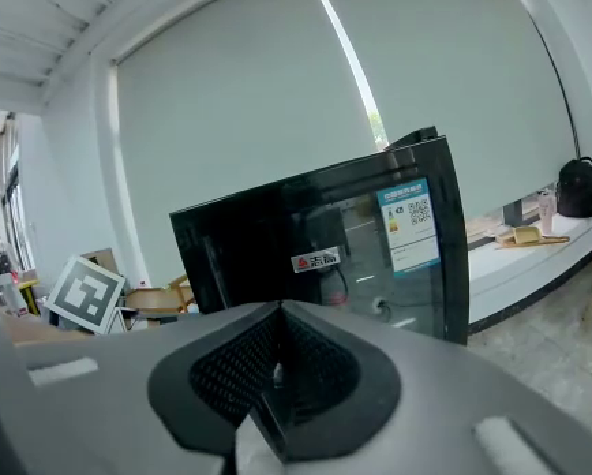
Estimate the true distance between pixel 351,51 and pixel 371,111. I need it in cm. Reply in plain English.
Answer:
Close to 39.2 centimetres.
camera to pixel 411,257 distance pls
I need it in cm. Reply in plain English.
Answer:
I'd estimate 26.4 centimetres.
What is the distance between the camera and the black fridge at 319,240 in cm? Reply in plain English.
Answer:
It's roughly 26.4 centimetres from the lens.
